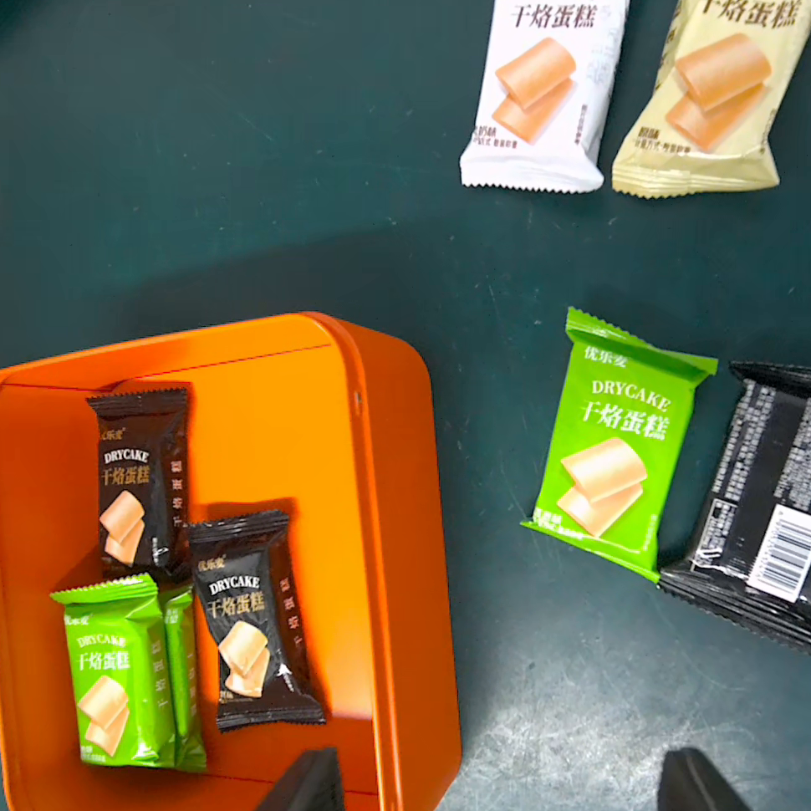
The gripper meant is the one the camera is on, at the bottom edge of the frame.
How far does the green packet near x=622, y=423 sit to either side of the jaws (metres)? 0.050 to the right
How far does the storage box near x=310, y=391 sit to either side of the jaws (metres)? 0.076 to the left
Would you say the end effector should go up or down, in its camera view, to point directly at the green packet near x=622, y=423? up
How far forward until the jaws are level with the green packet near x=622, y=423 (metres)? Digits only. 0.121
